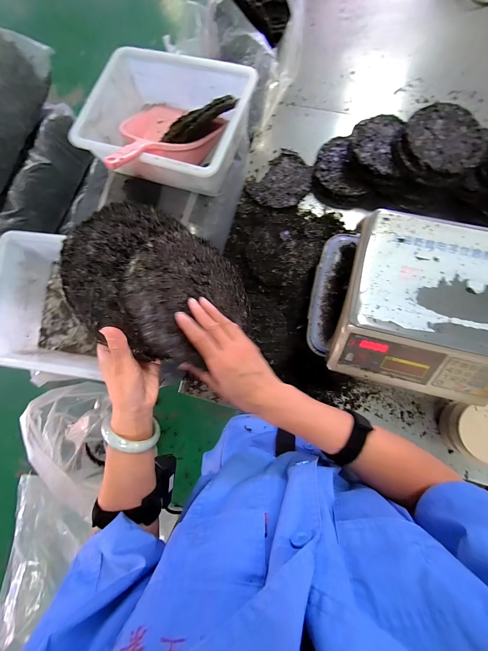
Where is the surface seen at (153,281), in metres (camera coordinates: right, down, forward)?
(-0.115, -0.056, 0.324)

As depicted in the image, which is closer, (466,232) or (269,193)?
(466,232)

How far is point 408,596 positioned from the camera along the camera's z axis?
0.587ft

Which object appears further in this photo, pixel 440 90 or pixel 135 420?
pixel 440 90

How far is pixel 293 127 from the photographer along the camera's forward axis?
0.896 metres

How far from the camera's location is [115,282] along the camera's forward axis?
0.996 feet

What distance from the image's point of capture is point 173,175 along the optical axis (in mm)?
585

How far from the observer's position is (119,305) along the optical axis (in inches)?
12.00

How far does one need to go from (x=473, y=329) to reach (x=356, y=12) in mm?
1209

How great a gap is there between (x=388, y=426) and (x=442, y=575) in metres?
0.615

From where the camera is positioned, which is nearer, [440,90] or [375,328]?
[375,328]

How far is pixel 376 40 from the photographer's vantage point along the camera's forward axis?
906 millimetres

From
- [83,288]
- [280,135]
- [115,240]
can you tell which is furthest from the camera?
[280,135]

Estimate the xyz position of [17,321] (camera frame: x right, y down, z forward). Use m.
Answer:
(-0.517, -0.010, 0.583)

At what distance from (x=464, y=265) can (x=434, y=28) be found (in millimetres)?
1012

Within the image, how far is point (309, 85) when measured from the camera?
863mm

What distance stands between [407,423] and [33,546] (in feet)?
6.342

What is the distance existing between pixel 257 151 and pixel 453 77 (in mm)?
670

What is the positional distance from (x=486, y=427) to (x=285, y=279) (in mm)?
612

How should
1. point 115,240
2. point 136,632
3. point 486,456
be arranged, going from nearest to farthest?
1. point 136,632
2. point 115,240
3. point 486,456

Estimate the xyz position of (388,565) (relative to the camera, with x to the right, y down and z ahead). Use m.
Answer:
(0.111, 0.183, 0.196)

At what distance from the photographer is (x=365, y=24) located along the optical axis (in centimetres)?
90.9

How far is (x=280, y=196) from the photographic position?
2.610 ft
